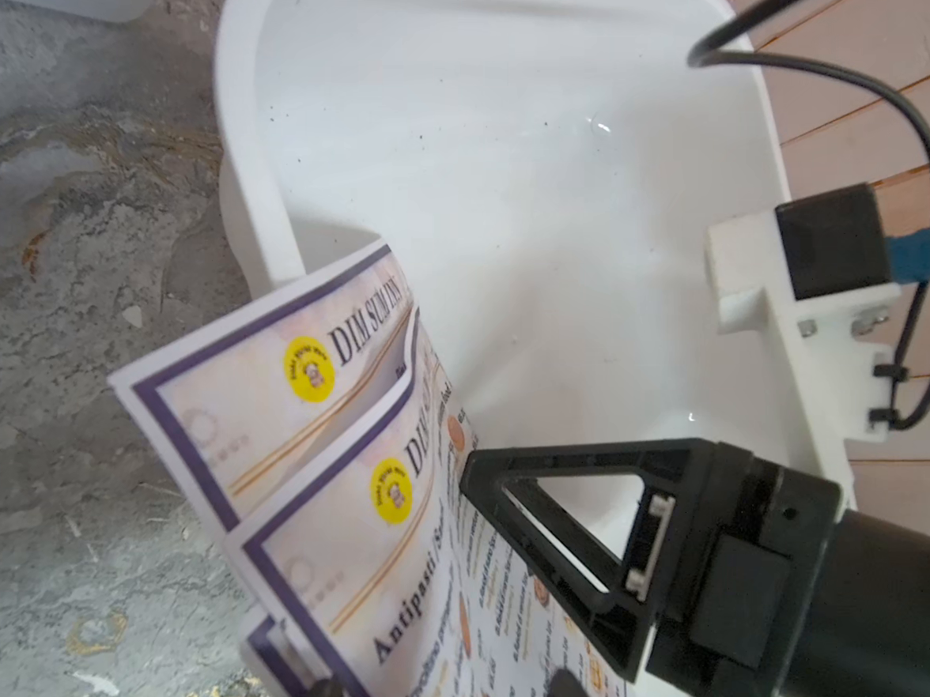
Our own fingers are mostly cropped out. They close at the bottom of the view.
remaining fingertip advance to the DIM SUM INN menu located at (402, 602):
1.9 centimeters.
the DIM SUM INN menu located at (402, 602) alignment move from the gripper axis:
0.9 centimeters to the left and 0.1 centimeters up.
